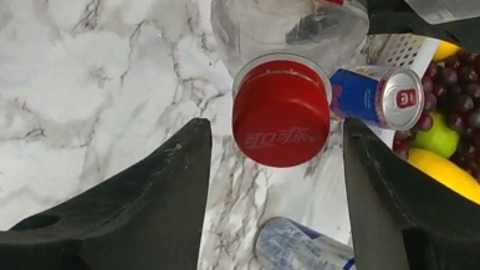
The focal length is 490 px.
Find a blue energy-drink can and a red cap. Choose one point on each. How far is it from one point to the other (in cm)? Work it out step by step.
Blue energy-drink can: at (379, 95), depth ≈ 38.6 cm
Red cap: at (280, 113), depth ≈ 14.1 cm
Gap in the image plane ≈ 7.2 cm
Depth gap = 38.6 - 14.1 = 24.5 cm
Total distance = sqrt(gap in the image plane^2 + depth gap^2) = sqrt(7.2^2 + 24.5^2) = 25.5 cm
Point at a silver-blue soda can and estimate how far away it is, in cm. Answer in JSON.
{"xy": [318, 265], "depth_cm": 40.2}
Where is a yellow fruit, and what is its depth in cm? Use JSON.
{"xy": [443, 169], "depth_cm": 50.4}
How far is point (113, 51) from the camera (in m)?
0.385
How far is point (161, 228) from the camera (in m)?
0.094
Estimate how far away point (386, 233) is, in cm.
7.6
